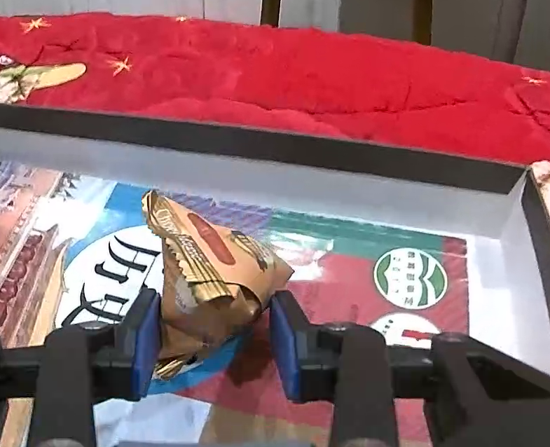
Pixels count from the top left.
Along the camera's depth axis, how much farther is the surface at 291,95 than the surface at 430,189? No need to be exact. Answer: Approx. 10 centimetres
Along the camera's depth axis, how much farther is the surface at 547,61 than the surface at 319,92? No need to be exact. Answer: Approx. 82 centimetres
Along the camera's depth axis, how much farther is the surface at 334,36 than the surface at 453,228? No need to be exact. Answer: Approx. 15 centimetres
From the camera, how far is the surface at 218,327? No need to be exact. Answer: Approx. 13 centimetres
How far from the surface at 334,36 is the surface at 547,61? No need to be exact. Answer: Approx. 103 centimetres
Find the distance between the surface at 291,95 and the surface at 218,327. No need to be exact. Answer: Approx. 21 centimetres
